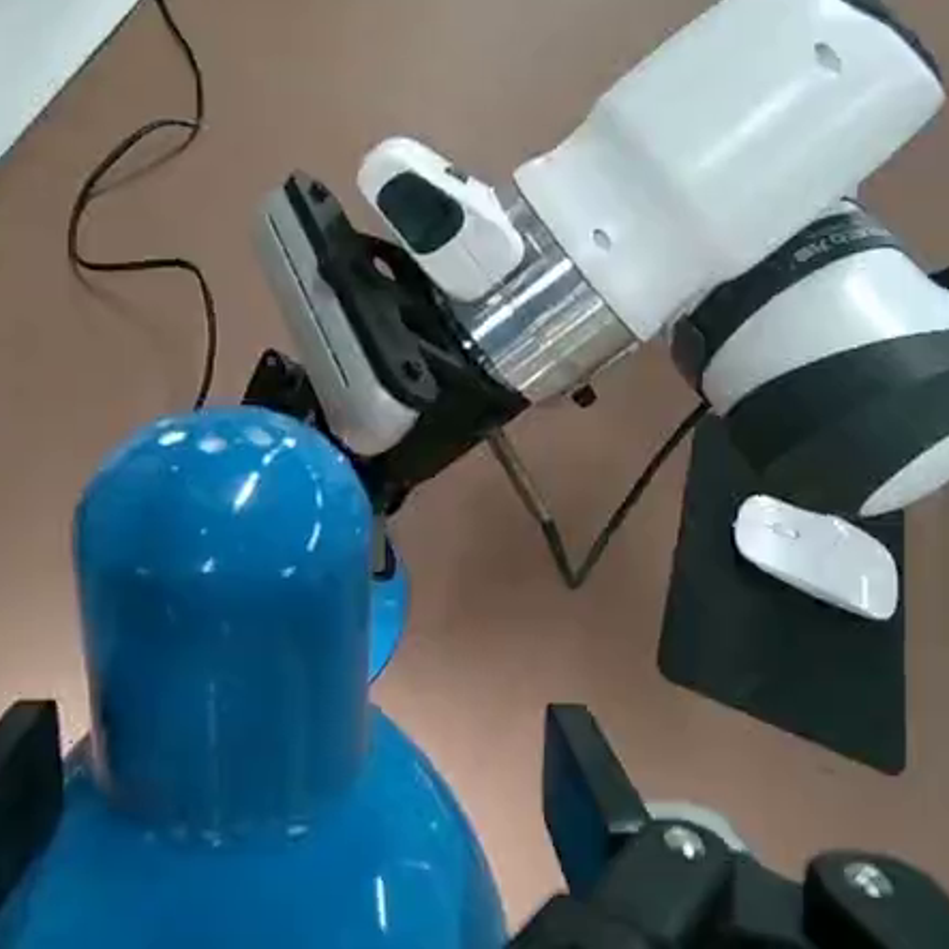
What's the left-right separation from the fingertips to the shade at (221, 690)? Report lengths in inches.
0.4 inches left
